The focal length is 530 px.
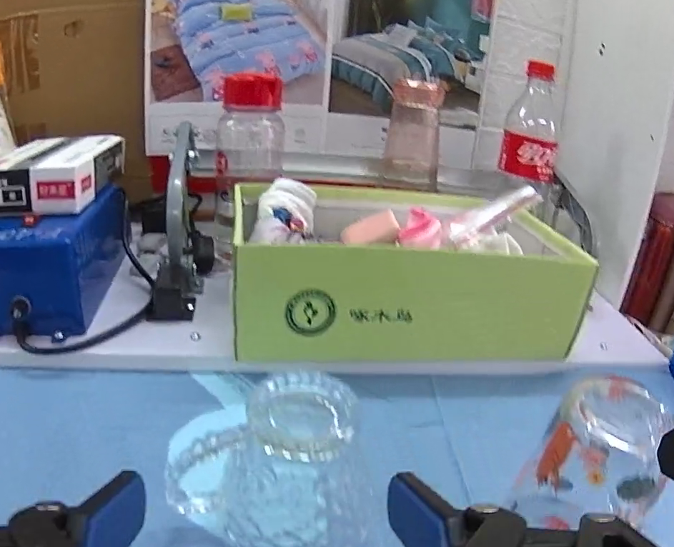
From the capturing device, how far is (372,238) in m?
0.40

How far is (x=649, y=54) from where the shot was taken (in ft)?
1.55

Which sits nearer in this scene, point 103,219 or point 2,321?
point 2,321

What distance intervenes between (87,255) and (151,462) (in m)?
0.18

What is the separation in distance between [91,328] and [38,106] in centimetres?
32.5

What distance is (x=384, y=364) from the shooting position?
0.39 metres

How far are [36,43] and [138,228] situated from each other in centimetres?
26.0

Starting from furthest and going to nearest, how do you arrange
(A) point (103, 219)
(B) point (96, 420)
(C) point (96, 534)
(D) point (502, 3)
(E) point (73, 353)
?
(D) point (502, 3) > (A) point (103, 219) > (E) point (73, 353) > (B) point (96, 420) > (C) point (96, 534)

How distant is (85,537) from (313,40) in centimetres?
57.1

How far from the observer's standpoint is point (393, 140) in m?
0.53

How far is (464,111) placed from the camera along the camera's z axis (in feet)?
2.08

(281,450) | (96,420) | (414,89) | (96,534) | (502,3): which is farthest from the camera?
(502,3)

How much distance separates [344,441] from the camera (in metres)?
0.23

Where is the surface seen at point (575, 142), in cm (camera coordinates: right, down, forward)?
(30.7, -17.6, 62.7)

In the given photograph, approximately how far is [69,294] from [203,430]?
14.8cm

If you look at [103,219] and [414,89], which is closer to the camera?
[103,219]

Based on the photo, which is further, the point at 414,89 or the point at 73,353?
the point at 414,89

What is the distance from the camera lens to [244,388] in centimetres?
36.0

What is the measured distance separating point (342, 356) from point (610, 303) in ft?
1.20

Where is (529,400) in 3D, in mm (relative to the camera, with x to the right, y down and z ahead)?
(150, 93, 381)

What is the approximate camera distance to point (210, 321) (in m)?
0.41

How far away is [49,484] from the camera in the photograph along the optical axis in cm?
25.3

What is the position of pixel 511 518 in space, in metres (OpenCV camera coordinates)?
(0.035, 0.046, 0.093)
